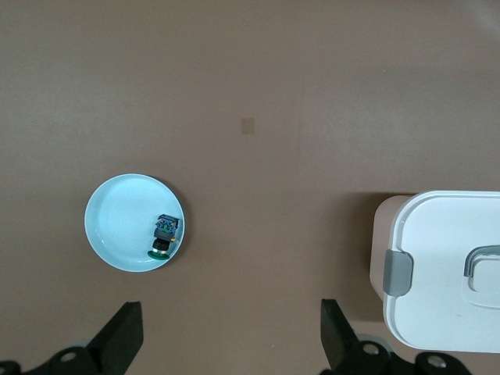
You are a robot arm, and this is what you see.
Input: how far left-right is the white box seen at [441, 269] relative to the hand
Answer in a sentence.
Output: Measured sideways from the fingers, the position of the white box seen at [441, 269] is 28.0 cm right.
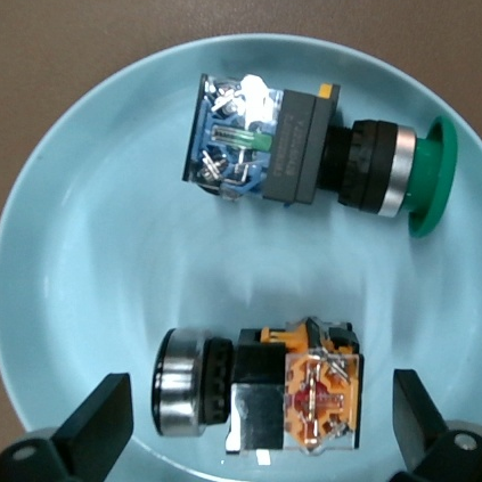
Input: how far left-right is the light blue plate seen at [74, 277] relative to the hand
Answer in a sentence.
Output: Measured sideways from the fingers, the position of the light blue plate seen at [74, 277] is 7.2 cm left.
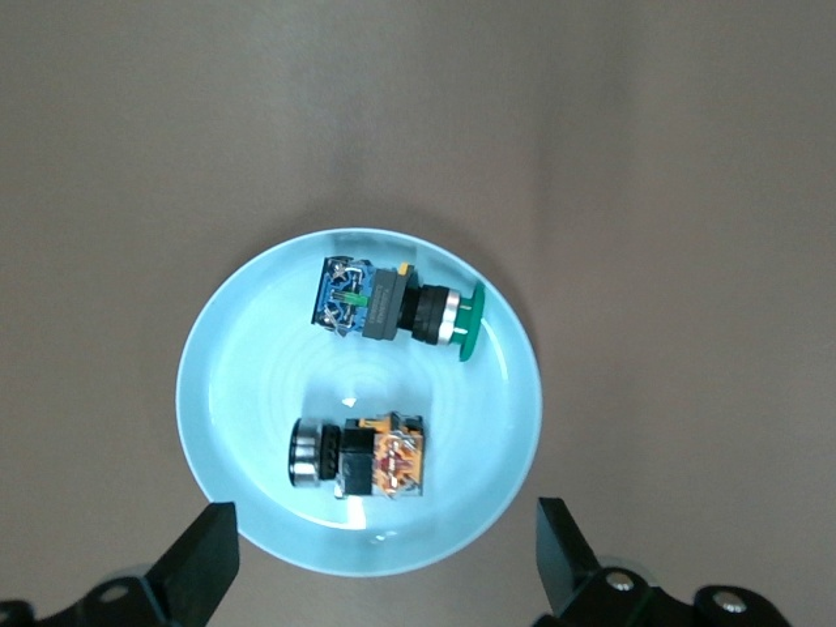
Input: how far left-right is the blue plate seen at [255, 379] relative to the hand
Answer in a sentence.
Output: Measured sideways from the fingers, the position of the blue plate seen at [255, 379] is 7.9 cm left.
